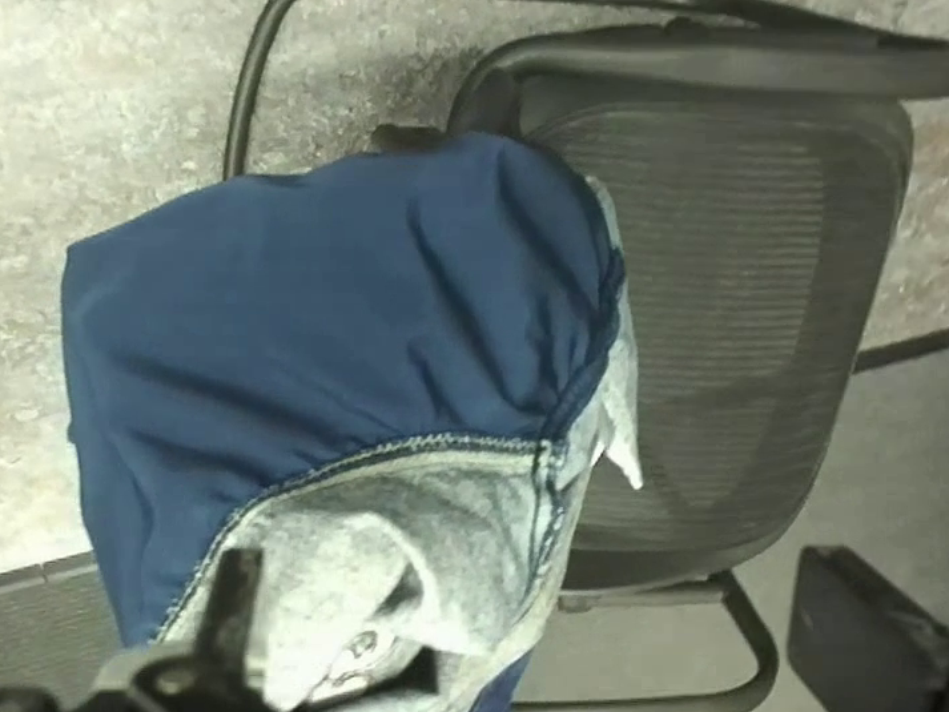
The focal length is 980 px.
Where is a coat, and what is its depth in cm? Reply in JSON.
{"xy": [333, 305], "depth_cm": 35.2}
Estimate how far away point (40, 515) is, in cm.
149.1
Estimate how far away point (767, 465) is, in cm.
104.2
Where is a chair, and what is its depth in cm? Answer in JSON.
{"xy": [712, 333], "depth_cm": 97.7}
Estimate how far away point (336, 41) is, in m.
1.23
